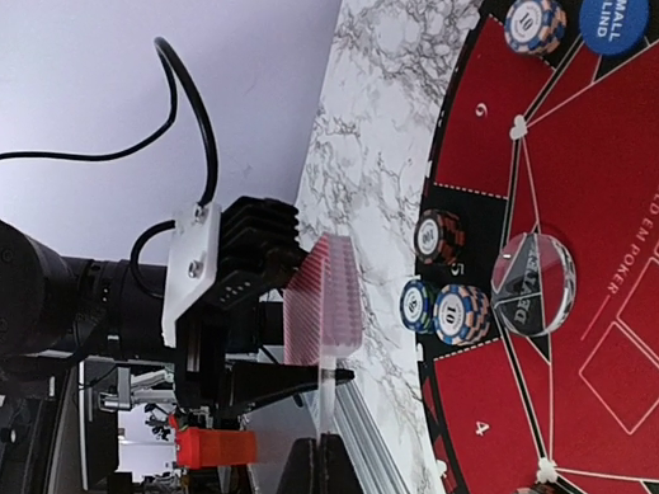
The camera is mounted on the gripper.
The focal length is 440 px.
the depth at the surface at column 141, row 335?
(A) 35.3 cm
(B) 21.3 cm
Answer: (B) 21.3 cm
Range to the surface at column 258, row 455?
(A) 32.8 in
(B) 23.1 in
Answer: (A) 32.8 in
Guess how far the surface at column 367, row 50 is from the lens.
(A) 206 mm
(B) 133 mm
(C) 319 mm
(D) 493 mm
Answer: (D) 493 mm
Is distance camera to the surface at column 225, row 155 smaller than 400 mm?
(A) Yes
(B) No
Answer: (B) No
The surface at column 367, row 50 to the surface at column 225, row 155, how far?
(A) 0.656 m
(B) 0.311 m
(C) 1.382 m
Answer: (B) 0.311 m
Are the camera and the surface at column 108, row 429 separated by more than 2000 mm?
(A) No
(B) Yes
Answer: (A) No
